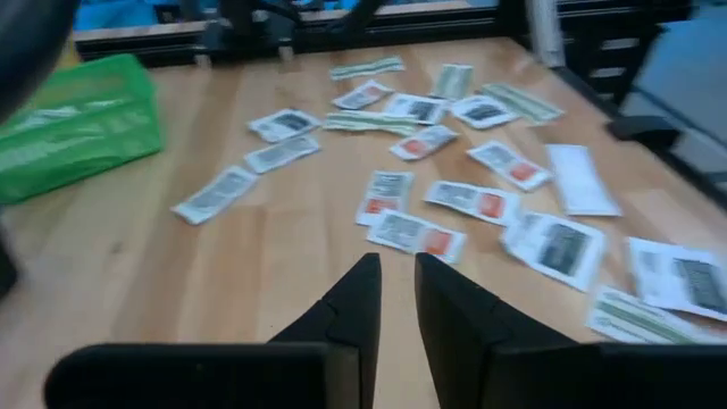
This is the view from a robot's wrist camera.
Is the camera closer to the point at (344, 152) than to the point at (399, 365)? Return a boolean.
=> False
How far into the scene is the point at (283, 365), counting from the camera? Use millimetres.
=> Approximately 35 mm.
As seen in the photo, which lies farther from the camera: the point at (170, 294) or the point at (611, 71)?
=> The point at (611, 71).
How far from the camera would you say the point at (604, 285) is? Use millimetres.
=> Approximately 214 mm.
